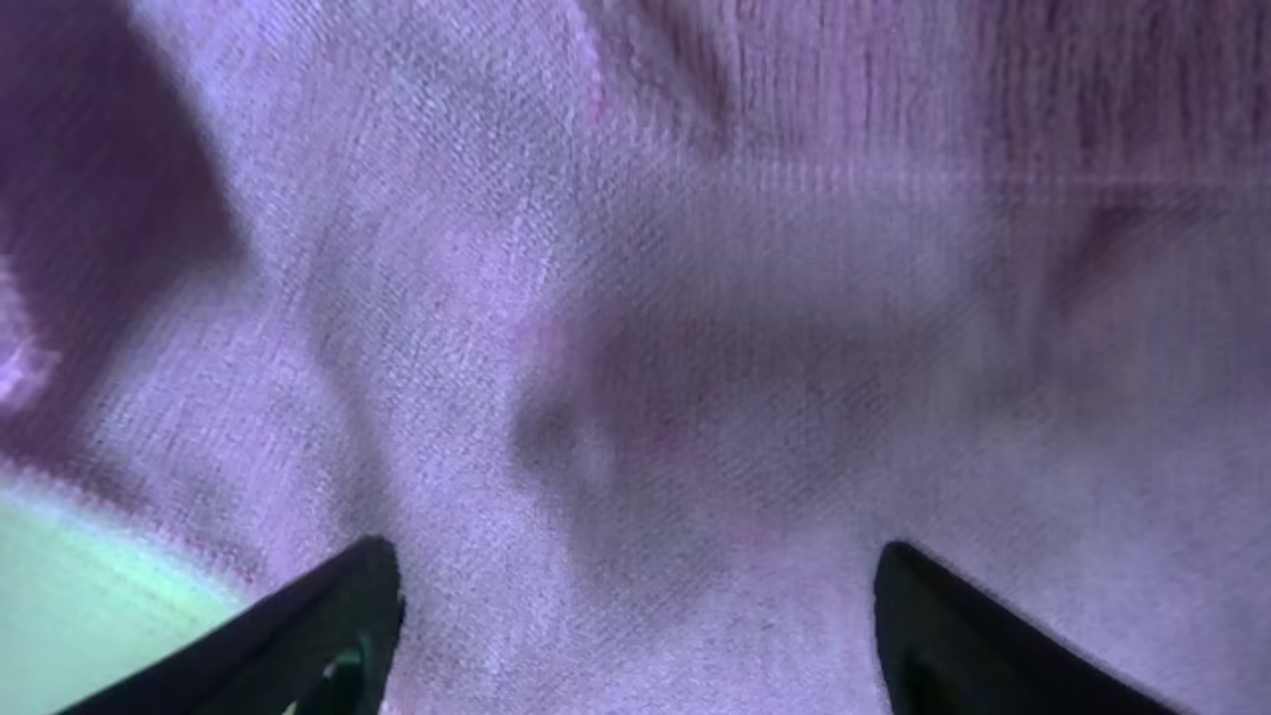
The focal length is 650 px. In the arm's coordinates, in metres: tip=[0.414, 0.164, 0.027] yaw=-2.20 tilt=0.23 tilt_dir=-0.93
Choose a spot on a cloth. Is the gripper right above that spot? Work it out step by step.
Cloth: at (646, 298)
Going straight down, the gripper lands at: (617, 493)
Error right in the image ~ 0.005 m
Error up in the image ~ 0.039 m
Image right, in the arm's axes = (cos(yaw), sin(yaw)) = (cos(-2.20), sin(-2.20)) = (-0.589, -0.808)
Image up, in the arm's axes = (-sin(yaw), cos(yaw)) = (0.808, -0.589)
Move = error right * image right + error up * image up = 0.005 * (-0.589, -0.808) + 0.039 * (0.808, -0.589) = (0.029, -0.027) m
Target = tip + move = (0.414, 0.164) + (0.029, -0.027) = (0.443, 0.137) m
Distance to move = sqrt(0.029**2 + (-0.027)**2) = 0.040 m
Lined up (within 0.02 m)? 0.040 >= 0.02, so no
